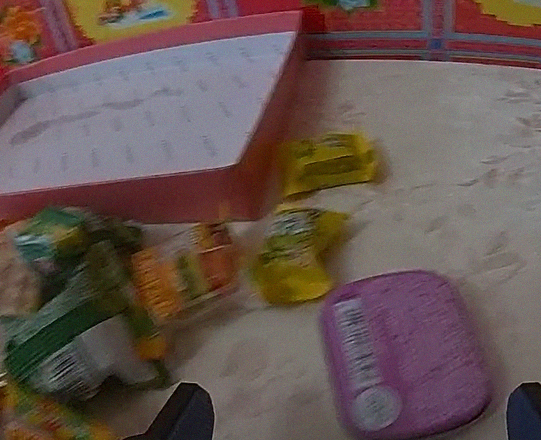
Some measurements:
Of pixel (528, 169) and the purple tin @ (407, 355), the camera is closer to the purple tin @ (407, 355).
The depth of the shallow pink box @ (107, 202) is 21 centimeters.
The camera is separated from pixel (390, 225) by 19 centimeters.
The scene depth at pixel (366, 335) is 14 centimeters.
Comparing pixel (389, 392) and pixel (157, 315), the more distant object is pixel (157, 315).
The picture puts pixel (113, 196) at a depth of 21 centimeters.
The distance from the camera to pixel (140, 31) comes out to 34 centimeters.
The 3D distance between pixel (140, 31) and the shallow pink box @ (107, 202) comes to 19 centimeters.
